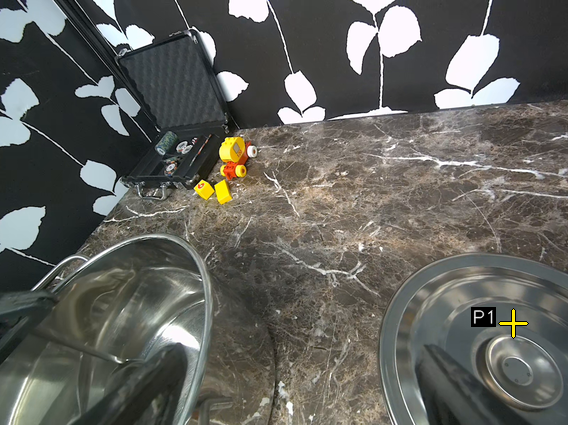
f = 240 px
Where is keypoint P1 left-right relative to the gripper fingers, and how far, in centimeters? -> right: 23.2 centimeters
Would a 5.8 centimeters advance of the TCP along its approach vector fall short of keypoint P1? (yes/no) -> yes
